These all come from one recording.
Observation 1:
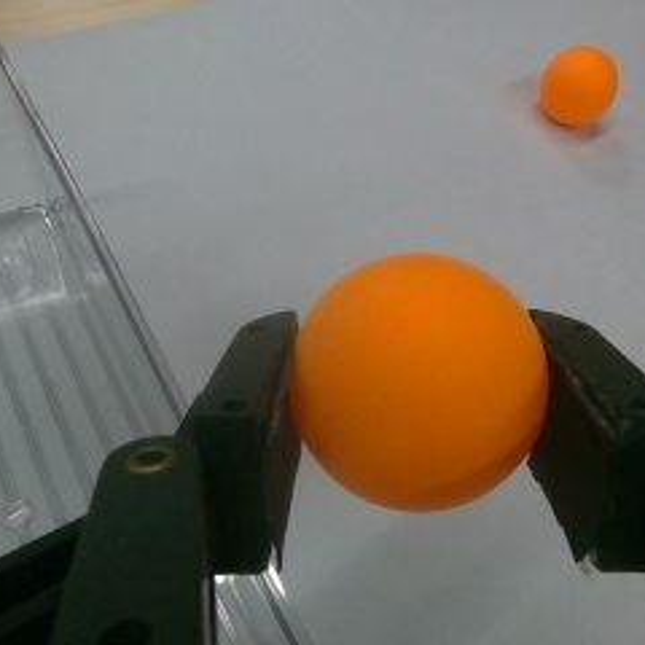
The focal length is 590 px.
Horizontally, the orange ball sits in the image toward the right.
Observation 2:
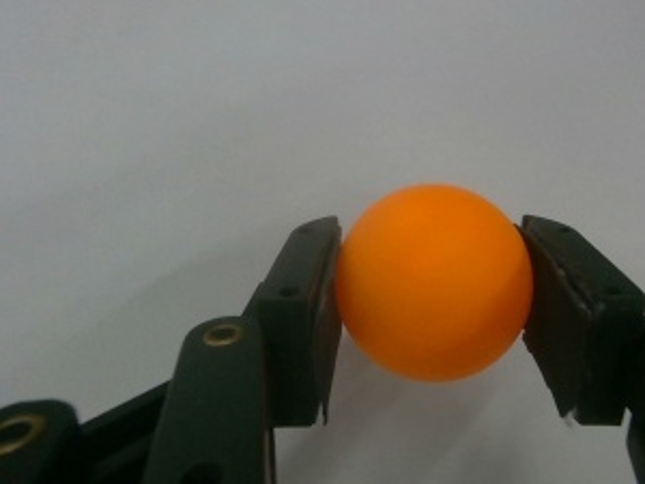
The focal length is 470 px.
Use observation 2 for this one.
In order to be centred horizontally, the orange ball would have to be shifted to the left.
